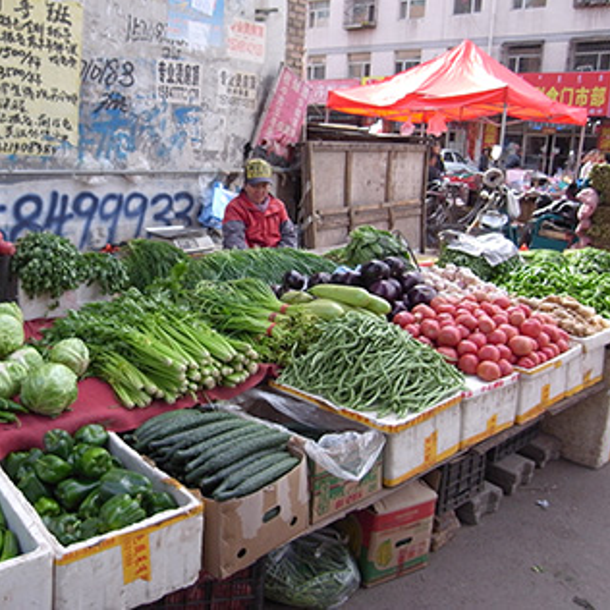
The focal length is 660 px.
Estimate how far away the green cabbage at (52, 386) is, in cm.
273.7
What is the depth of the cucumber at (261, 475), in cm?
257.9
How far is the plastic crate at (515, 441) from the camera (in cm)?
464.5
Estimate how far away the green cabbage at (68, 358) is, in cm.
306.2
